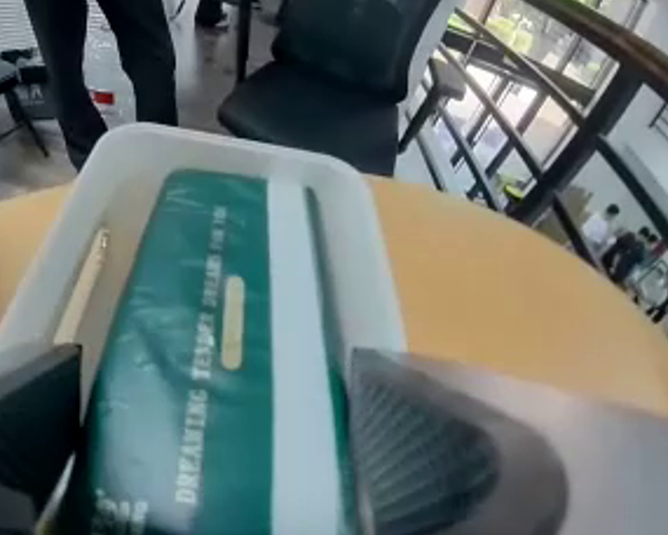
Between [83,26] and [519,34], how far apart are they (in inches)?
189.39

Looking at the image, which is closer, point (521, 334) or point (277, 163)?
point (277, 163)

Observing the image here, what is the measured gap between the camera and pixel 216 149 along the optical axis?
12.8 centimetres

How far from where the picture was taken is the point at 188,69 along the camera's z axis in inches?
64.04

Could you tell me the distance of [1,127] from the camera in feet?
3.14

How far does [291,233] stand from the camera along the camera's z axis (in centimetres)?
13.2

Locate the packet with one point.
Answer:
(216,381)

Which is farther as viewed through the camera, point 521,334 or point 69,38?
point 69,38

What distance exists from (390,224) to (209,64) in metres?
1.95

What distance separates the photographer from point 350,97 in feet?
3.15

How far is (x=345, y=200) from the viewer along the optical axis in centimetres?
14.2

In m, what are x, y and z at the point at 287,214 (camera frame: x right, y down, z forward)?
(-0.017, -0.020, 0.135)

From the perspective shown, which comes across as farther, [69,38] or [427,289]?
[69,38]

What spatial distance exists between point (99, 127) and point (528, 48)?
4.88 metres

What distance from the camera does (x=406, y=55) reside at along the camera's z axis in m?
0.93

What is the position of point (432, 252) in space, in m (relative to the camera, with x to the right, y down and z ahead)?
(0.073, -0.010, 0.277)

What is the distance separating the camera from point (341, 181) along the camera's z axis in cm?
14.2

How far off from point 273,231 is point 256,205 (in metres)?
0.01
